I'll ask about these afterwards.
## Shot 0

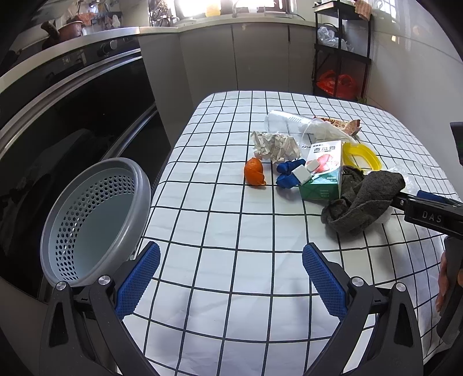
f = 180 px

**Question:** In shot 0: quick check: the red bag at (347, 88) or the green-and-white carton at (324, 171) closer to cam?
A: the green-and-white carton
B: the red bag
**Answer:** A

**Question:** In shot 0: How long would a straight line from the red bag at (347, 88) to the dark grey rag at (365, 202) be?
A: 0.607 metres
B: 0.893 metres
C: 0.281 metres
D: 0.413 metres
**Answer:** B

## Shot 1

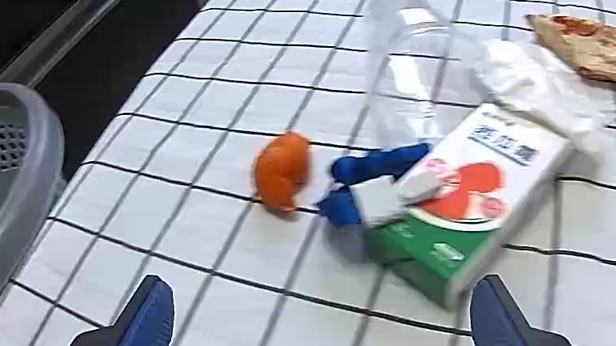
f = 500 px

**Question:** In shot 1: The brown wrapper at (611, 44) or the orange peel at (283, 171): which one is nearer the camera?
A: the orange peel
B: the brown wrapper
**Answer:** A

